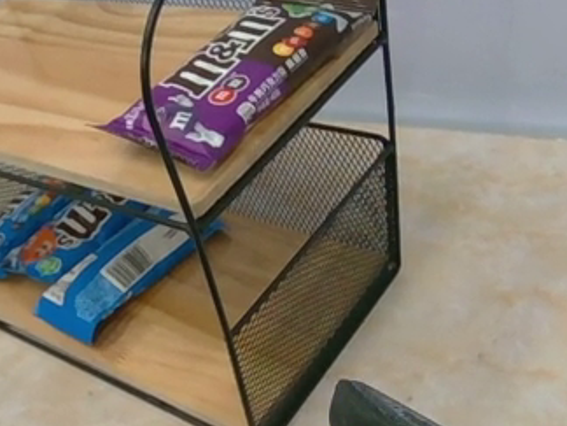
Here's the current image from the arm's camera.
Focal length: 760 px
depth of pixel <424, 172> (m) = 0.567
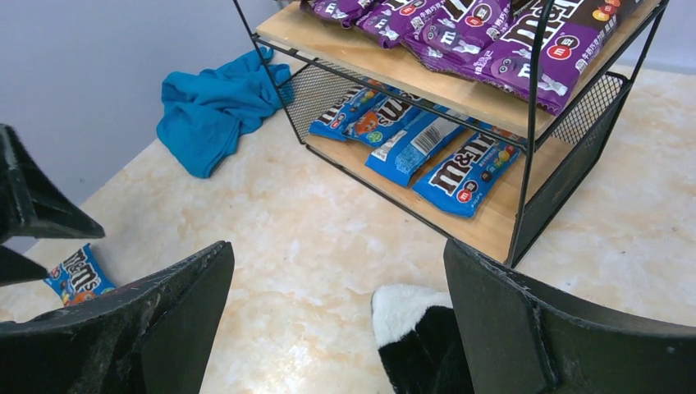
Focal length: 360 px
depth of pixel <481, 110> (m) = 0.205
